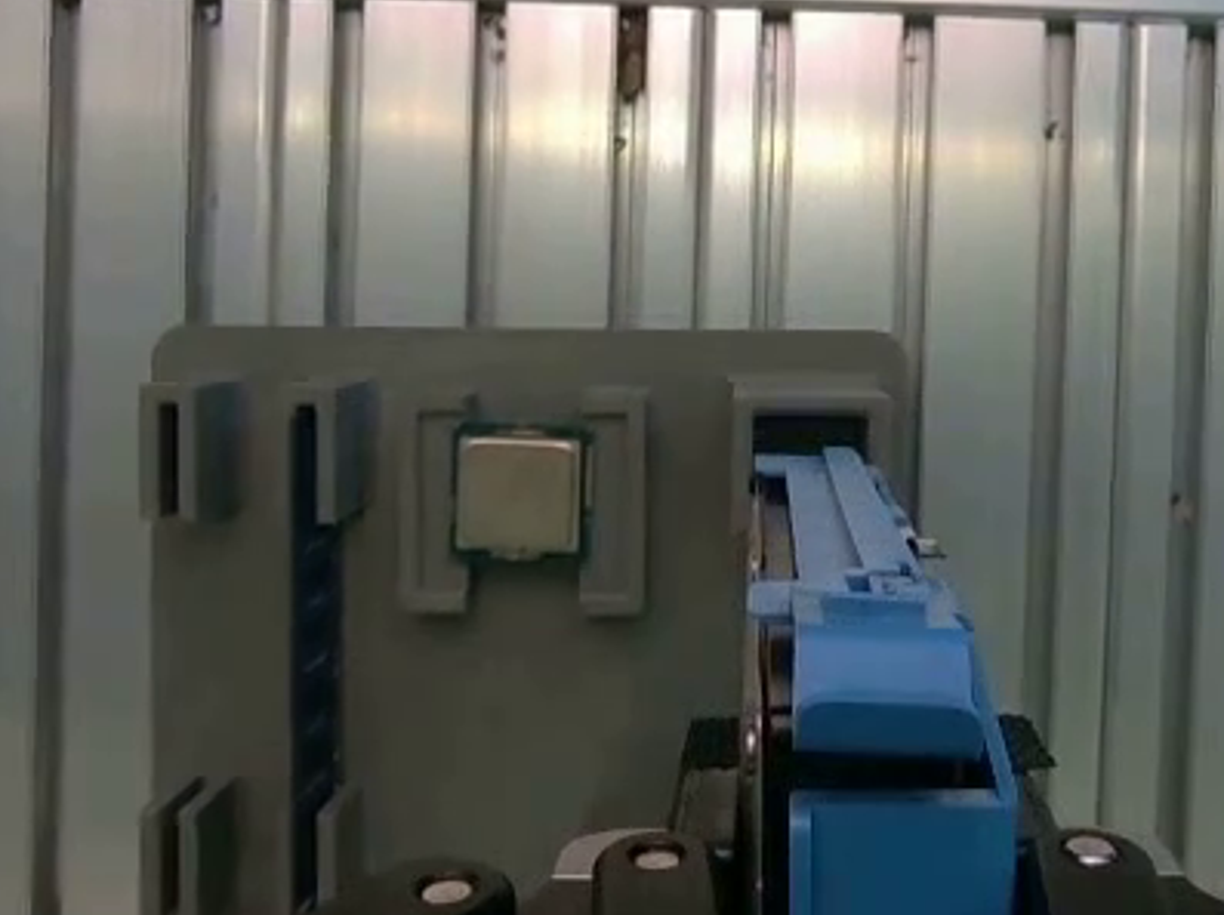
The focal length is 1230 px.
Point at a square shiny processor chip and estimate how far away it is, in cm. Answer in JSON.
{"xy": [522, 491], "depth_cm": 32.1}
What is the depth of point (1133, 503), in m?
0.345
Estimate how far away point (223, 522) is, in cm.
33.3
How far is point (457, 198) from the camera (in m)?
0.342
